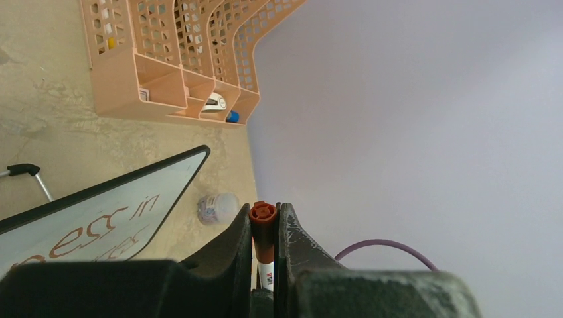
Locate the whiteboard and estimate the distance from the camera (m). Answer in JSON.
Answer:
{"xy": [80, 212], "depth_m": 0.186}

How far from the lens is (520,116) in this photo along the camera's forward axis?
55.8 centimetres

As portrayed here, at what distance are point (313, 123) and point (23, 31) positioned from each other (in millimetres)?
552

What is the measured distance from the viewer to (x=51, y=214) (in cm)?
16.3

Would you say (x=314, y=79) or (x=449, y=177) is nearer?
(x=449, y=177)

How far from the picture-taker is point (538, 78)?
54.5 cm

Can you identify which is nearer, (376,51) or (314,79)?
(376,51)

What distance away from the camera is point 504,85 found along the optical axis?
22.34 inches

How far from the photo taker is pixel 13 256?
0.166m

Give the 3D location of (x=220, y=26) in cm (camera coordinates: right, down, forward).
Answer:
(-14.0, -28.8, 60.6)

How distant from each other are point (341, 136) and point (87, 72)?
0.520m

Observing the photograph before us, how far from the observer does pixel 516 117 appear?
0.561 m

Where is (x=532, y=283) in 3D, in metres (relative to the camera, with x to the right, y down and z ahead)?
(0.487, 0.240, 0.557)

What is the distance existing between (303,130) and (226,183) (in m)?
0.247

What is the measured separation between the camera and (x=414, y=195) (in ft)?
2.100

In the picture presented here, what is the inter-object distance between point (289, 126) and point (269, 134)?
2.50 inches

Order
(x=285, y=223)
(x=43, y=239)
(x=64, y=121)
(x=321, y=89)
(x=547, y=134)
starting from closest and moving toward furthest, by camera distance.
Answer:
(x=285, y=223) → (x=43, y=239) → (x=64, y=121) → (x=547, y=134) → (x=321, y=89)

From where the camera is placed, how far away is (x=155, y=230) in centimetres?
36.4
